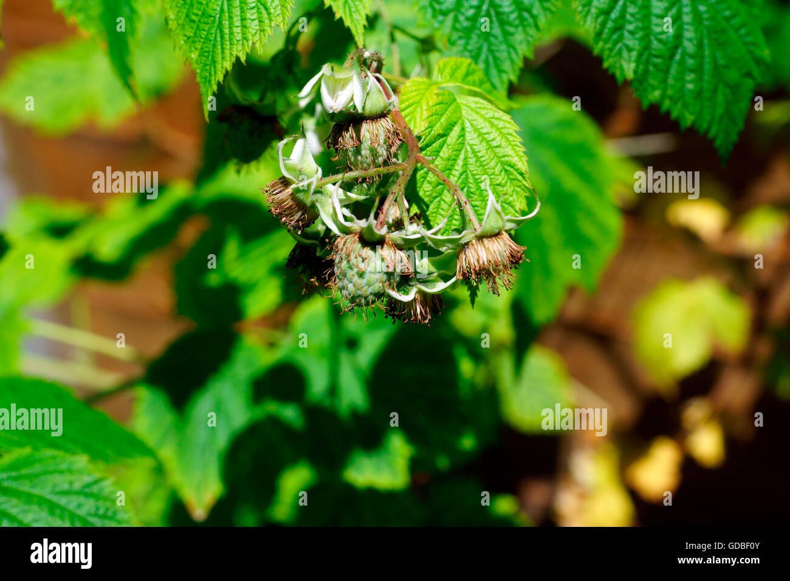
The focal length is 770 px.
point-to-point distance the unripe green raspberry @ [366, 270]–the serrated green leaf @ [564, 205] ... 8.2 centimeters
width of the unripe green raspberry @ [366, 270] ... 1.2 centimeters
the unripe green raspberry @ [366, 270] vs the serrated green leaf @ [564, 205] nearer camera ... the unripe green raspberry
